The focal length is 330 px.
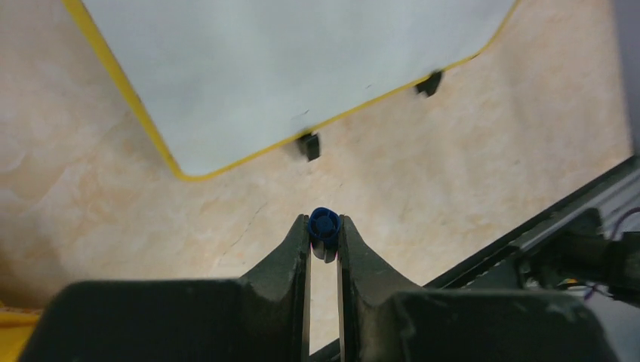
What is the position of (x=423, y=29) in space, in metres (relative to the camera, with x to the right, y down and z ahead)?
(0.079, -0.123, 0.264)

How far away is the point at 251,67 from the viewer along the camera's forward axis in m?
0.20

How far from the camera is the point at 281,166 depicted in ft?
1.01

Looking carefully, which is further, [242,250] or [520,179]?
[520,179]

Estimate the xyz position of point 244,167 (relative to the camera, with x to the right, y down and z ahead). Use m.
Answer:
(-0.073, -0.012, 0.294)

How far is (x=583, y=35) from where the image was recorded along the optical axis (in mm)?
490

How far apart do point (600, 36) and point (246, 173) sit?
0.59 meters

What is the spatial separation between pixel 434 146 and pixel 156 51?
30.8 cm

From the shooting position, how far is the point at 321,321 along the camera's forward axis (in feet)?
1.08

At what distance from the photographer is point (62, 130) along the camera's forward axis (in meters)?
0.24

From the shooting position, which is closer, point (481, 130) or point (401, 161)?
point (401, 161)

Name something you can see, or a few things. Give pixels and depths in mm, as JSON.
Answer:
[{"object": "small blue cap", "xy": [325, 224], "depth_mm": 123}]

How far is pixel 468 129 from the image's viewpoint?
401 millimetres

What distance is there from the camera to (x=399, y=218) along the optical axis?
0.36m

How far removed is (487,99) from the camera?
0.41 metres

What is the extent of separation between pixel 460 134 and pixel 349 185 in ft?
0.54

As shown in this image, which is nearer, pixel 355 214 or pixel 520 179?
pixel 355 214

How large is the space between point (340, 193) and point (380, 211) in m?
0.05
